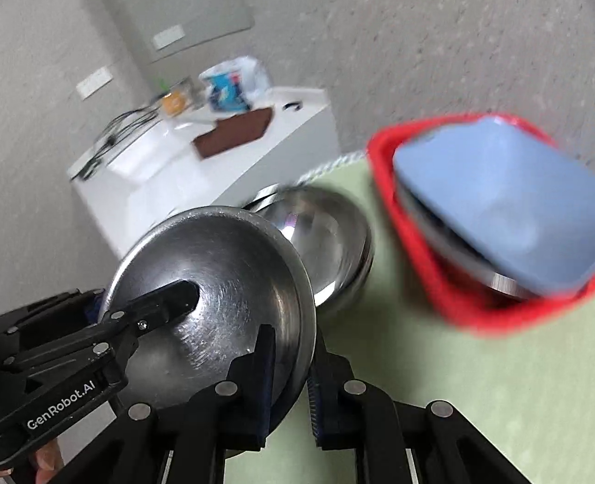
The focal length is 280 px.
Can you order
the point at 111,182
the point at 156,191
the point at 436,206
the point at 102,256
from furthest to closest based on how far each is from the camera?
the point at 102,256, the point at 111,182, the point at 156,191, the point at 436,206

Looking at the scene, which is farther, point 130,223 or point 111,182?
point 111,182

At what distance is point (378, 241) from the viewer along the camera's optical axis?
0.26 meters

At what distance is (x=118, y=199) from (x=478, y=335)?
2.545 ft

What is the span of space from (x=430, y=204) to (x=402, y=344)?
0.11 m

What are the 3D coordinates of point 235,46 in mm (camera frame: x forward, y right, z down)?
(645, -165, -547)

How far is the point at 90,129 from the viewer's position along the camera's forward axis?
1088 millimetres

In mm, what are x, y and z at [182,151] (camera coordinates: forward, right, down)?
(672, -295, -240)

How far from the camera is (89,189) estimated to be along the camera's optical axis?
773 millimetres

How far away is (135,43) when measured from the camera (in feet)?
3.04

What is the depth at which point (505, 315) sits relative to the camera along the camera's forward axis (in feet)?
0.39

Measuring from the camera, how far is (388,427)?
57mm

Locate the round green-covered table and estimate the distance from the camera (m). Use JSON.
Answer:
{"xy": [501, 395], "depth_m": 0.148}

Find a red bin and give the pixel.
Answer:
(496, 307)

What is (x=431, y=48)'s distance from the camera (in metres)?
0.37

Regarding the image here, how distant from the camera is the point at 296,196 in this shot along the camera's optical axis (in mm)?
235

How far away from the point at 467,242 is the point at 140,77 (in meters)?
1.64

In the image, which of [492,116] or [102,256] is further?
[102,256]

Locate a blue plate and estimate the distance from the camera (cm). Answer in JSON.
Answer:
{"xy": [505, 205], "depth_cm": 20.0}

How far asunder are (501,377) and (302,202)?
0.702 feet
